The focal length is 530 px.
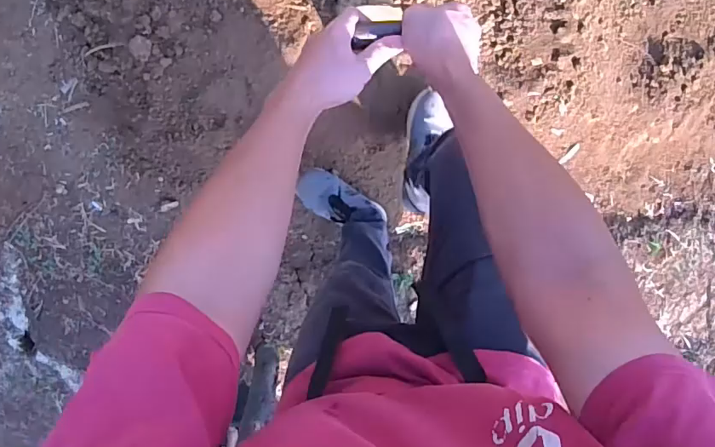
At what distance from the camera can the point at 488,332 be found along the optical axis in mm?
560

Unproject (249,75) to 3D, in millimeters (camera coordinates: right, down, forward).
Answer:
(-236, -330, 1118)

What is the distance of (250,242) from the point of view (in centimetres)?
37.3

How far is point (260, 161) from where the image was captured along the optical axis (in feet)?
1.336

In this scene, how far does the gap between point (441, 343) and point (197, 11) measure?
2.916 ft

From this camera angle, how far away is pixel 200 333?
29.5 centimetres

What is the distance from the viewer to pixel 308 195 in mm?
1299

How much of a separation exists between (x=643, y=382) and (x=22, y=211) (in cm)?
148.8

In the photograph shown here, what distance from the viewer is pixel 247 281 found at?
0.364 m

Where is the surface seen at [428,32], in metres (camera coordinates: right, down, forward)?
(0.072, -0.185, 0.486)

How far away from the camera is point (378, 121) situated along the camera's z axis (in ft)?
3.991

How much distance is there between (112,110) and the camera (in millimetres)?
1183

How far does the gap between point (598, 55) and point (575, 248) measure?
38.32 inches

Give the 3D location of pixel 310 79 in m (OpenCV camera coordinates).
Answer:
(-0.042, -0.133, 0.473)

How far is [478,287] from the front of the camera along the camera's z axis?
60.1 centimetres
